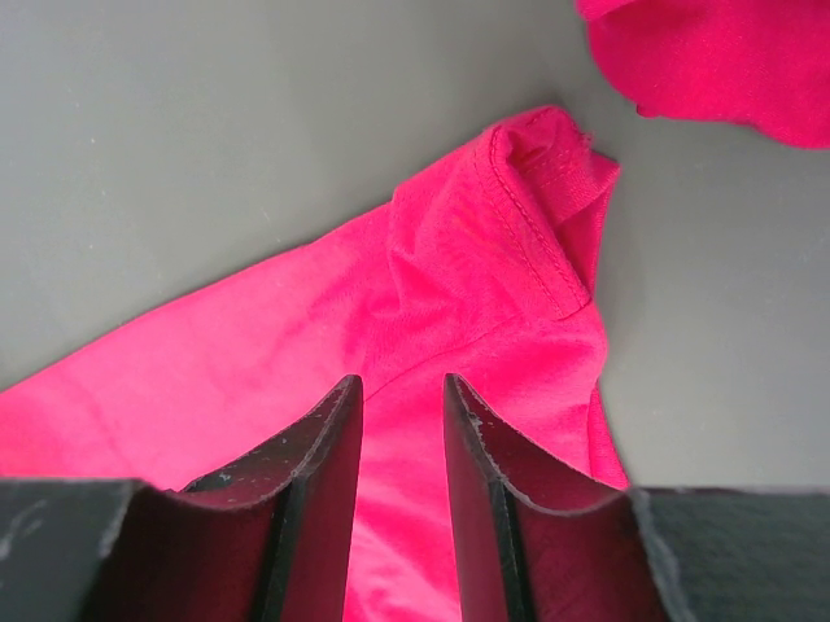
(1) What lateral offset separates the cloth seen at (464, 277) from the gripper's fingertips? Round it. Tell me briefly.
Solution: Something like 2 centimetres to the right.
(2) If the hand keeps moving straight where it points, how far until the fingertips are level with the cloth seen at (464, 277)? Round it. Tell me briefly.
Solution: The cloth seen at (464, 277) is 5 centimetres ahead.
